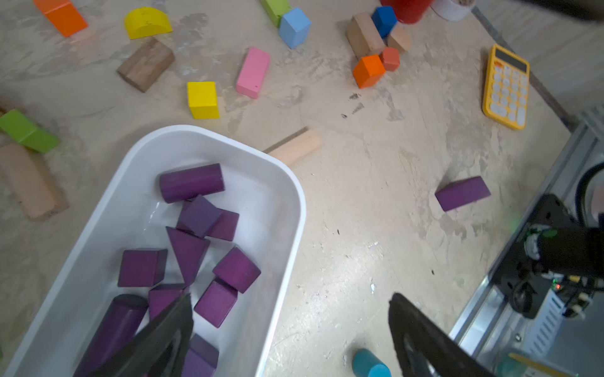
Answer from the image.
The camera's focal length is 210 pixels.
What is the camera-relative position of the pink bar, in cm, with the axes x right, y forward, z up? (-4.5, 27.4, 14.7)
